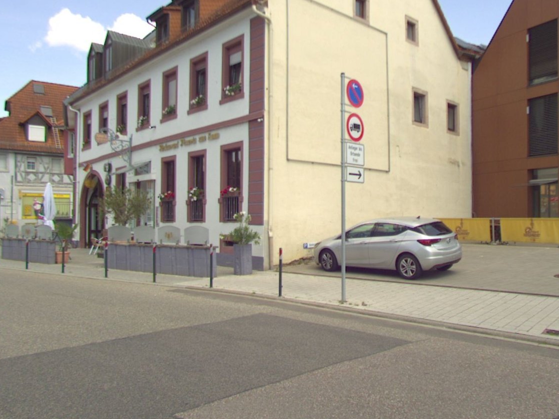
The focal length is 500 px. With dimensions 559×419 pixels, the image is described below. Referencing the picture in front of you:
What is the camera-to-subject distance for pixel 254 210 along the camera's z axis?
15079 mm

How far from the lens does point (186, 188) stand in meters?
18.2

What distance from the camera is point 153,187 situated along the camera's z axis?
67.0ft

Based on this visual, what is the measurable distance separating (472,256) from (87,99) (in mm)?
20898

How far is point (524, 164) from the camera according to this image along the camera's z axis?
2058 cm

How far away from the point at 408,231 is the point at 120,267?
28.9 feet

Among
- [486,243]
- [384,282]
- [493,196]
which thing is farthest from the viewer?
[493,196]

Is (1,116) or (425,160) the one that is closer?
(425,160)

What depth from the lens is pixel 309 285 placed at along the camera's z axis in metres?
11.1

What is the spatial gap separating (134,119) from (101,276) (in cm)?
997

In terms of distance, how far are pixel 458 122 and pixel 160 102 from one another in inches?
515

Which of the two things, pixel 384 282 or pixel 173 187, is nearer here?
pixel 384 282

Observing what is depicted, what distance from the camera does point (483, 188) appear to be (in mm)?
22420

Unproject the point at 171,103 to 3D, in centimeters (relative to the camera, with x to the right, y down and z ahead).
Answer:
(-412, -396, 1927)

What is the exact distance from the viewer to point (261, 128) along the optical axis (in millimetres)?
14872

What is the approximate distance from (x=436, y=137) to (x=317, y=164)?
24.1 ft

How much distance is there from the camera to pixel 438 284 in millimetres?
10734

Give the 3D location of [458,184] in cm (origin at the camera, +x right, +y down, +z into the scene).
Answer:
(802, -111, 2194)

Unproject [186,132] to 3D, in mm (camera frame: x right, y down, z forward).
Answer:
(-3357, -2717, 18123)

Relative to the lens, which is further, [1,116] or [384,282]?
[1,116]

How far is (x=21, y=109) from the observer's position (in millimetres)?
47505

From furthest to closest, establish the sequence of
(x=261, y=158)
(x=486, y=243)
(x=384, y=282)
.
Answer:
(x=486, y=243)
(x=261, y=158)
(x=384, y=282)

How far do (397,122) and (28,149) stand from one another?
3682 cm
